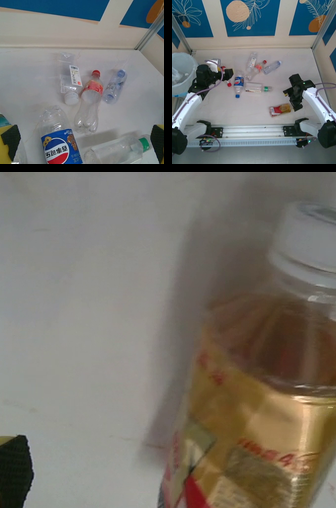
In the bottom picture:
Is the robot's tool lined up with the amber bottle at (272, 418), allowing 4.7cm of error? Yes or no?
yes
Looking down the gripper's axis, how far ahead of the tips is the amber bottle at (272, 418)? Use a full sentence.
Along the tool axis, the amber bottle at (272, 418) sits beyond the tool tip by 3cm.
